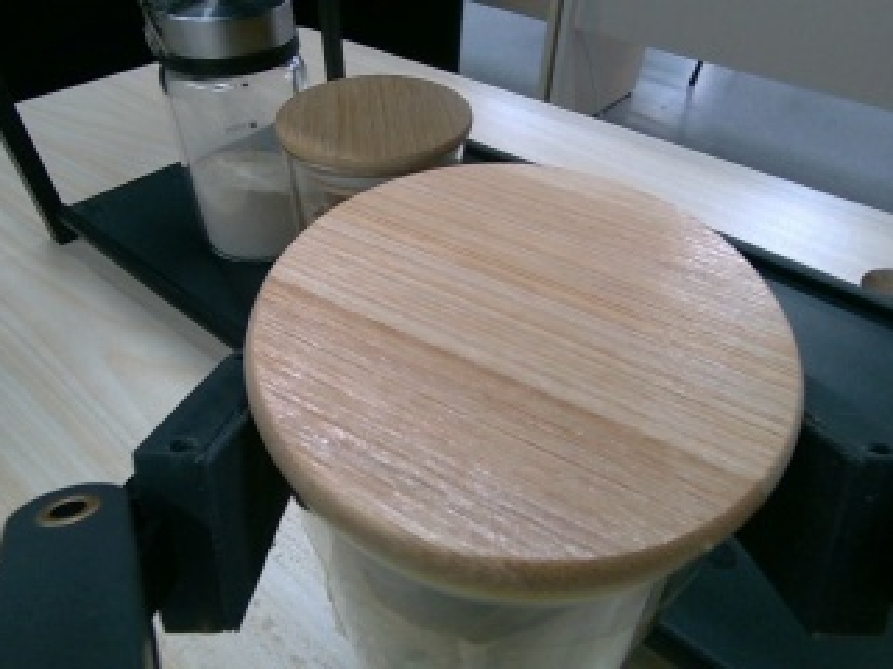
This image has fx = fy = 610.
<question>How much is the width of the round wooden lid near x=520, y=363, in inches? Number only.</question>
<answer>2.1</answer>
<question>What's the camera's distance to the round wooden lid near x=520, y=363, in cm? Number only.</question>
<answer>6.0</answer>
